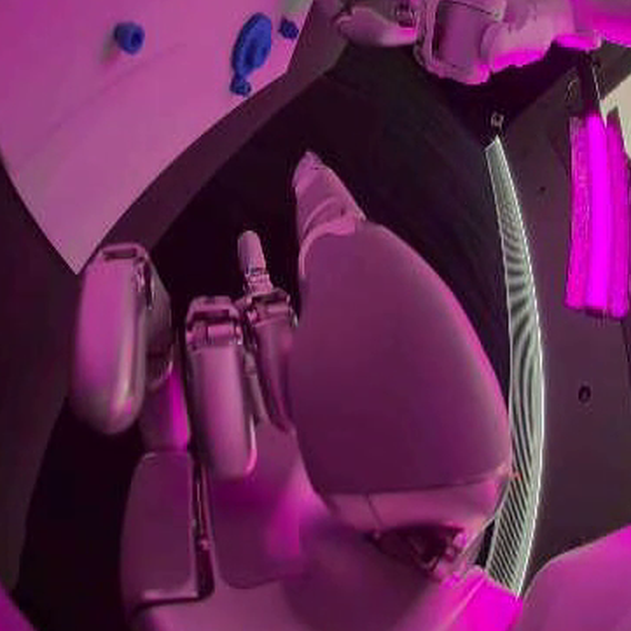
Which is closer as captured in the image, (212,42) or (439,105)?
(212,42)

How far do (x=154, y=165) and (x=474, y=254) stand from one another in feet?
5.444

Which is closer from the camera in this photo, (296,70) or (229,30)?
(229,30)

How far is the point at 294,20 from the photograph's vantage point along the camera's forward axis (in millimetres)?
220

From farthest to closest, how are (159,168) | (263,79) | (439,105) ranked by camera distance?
(439,105)
(263,79)
(159,168)

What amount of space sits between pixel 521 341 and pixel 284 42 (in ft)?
5.878

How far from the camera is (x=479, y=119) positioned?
6.549 feet

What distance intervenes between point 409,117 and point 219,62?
1671 millimetres

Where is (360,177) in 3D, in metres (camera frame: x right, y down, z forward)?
(0.207, -0.498, 0.977)

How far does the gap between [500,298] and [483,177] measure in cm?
109.6

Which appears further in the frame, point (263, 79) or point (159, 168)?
point (263, 79)

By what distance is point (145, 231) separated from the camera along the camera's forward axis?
239 mm

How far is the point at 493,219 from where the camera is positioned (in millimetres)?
1632

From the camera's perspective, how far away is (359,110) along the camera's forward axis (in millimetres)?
1088

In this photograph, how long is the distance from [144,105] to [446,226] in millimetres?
1451

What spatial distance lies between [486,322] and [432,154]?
0.974 metres

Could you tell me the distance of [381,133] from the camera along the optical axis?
113.1 cm

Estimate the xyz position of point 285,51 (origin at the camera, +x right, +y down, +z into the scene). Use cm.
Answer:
(-4.9, -32.2, 26.6)

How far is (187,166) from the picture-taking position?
252mm

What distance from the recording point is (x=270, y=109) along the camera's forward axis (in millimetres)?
389

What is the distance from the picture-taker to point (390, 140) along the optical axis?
1151 millimetres

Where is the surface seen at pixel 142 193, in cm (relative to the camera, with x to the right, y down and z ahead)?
(-18.2, -9.6, 19.3)

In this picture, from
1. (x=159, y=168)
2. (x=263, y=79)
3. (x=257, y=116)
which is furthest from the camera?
(x=257, y=116)
